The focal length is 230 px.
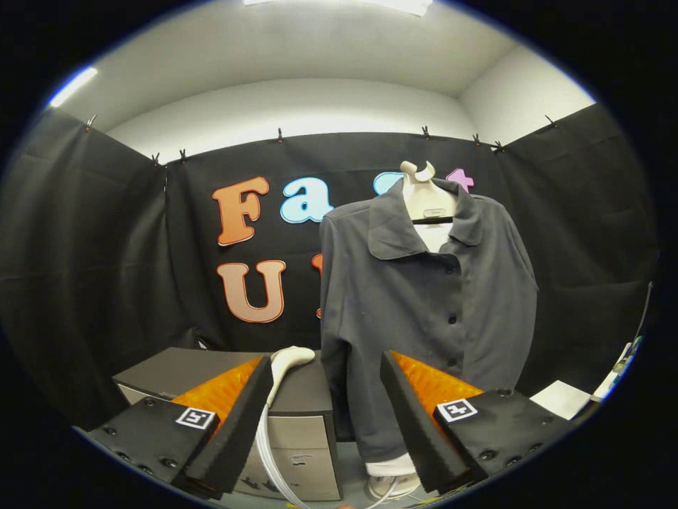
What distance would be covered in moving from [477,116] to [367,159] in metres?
1.878

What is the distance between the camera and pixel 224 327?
1047 mm

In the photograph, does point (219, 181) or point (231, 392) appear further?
point (219, 181)

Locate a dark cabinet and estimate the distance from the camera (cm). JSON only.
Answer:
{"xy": [291, 411], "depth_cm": 31.2}

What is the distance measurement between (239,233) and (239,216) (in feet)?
0.311

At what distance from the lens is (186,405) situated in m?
0.060

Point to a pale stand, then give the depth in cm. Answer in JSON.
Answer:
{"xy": [429, 195], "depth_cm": 42.5}

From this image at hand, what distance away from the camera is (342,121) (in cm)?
145.3

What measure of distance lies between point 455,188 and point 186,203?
3.860 ft

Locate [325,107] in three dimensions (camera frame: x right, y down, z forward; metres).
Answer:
(-0.087, -1.362, 1.453)

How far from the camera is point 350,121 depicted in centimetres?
146.2

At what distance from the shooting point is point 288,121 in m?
1.385

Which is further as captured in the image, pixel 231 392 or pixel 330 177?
pixel 330 177

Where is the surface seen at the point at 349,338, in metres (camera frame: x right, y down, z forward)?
(0.019, 0.150, 0.334)

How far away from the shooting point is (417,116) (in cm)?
157.3

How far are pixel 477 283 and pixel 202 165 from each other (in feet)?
4.304

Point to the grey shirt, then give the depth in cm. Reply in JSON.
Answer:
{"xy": [424, 303], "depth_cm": 36.7}

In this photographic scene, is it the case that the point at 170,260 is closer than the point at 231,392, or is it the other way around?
the point at 231,392

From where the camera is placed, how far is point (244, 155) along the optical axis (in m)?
1.010

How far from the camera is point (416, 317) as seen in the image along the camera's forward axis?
0.365m
